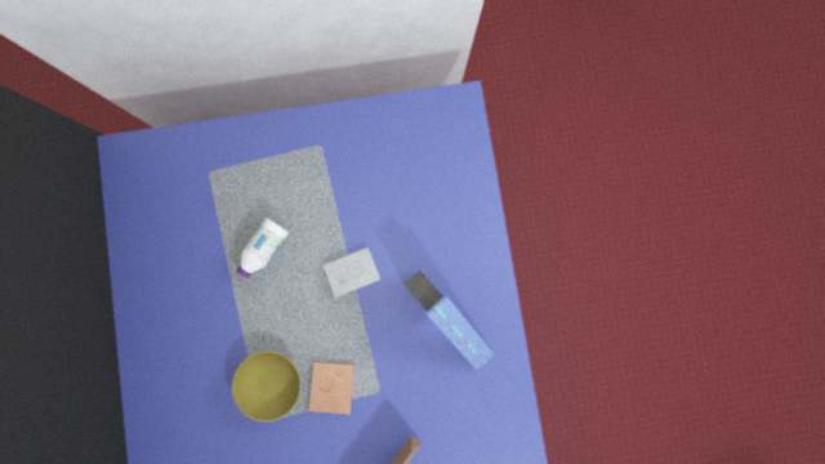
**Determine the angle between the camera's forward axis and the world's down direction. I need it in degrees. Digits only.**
6

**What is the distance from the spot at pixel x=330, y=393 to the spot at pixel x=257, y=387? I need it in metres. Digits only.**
0.16

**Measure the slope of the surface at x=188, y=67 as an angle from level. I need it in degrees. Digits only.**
90

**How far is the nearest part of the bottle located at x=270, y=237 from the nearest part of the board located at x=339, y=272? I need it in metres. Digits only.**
0.10

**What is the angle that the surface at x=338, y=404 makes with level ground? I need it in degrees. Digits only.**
1

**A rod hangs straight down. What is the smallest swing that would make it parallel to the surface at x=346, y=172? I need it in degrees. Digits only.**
90

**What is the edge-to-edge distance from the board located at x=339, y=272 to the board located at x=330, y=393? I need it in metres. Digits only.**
0.14

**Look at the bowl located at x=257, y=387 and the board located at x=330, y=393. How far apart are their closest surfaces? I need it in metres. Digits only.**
0.03

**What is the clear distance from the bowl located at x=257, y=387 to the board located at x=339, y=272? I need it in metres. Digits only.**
0.15

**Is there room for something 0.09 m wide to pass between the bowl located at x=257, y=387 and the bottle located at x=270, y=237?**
Yes.

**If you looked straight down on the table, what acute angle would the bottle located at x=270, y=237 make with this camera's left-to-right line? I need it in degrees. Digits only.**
56

